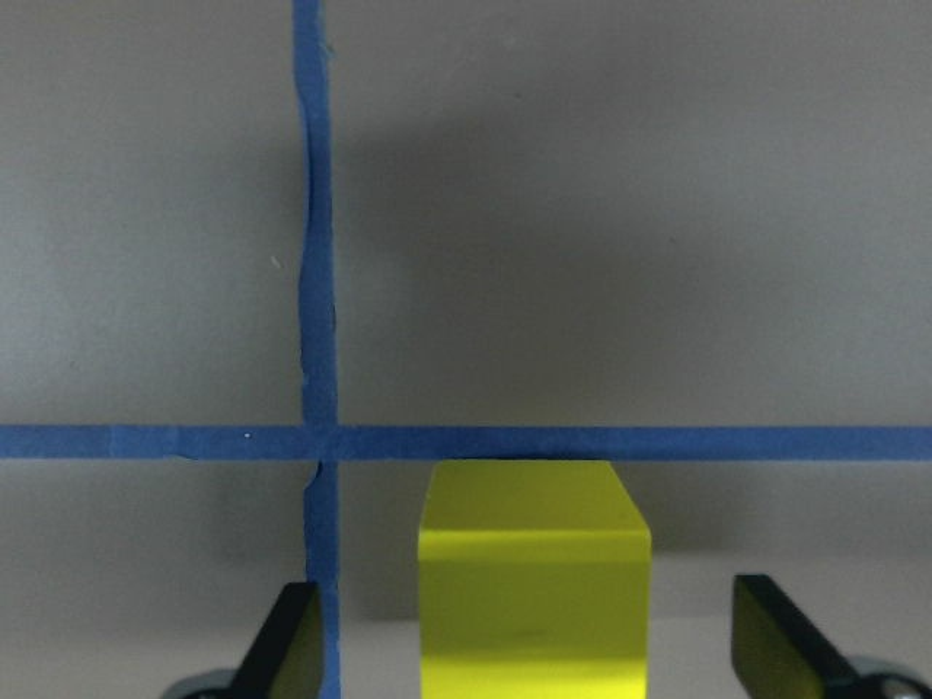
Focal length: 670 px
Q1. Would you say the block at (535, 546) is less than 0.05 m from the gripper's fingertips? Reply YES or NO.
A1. YES

